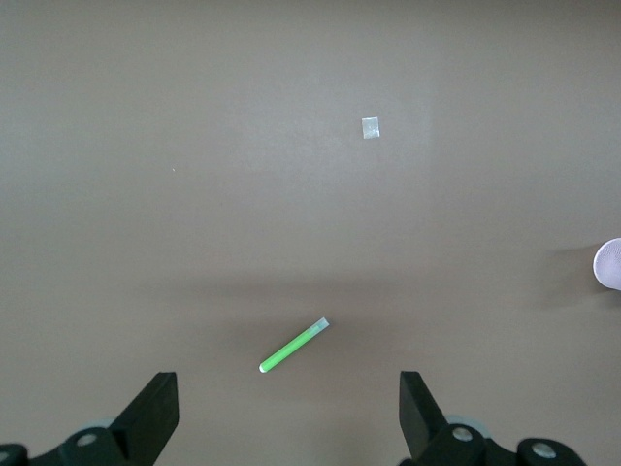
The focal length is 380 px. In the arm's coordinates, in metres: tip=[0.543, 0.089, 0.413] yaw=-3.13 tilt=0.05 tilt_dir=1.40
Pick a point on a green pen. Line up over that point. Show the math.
Green pen: pixel (305, 337)
Going straight down, the gripper lands at: (309, 240)
Gap right in the picture: about -0.010 m
Gap up in the picture: about -0.151 m
Picture right, in the arm's axes = (cos(yaw), sin(yaw)) = (cos(-3.13), sin(-3.13)) = (-1.000, -0.012)
Picture up, in the arm's axes = (-sin(yaw), cos(yaw)) = (0.012, -1.000)
Move = gap right * picture right + gap up * picture up = -0.010 * (-1.000, -0.012) + (-0.151) * (0.012, -1.000) = (0.008, 0.151) m
New position = tip + move = (0.543, 0.089) + (0.008, 0.151) = (0.551, 0.240) m
Length of the move = sqrt(0.008^2 + 0.151^2) = 0.151 m
Lined up to begin with (within 0.02 m)? 0.151 >= 0.02, so no
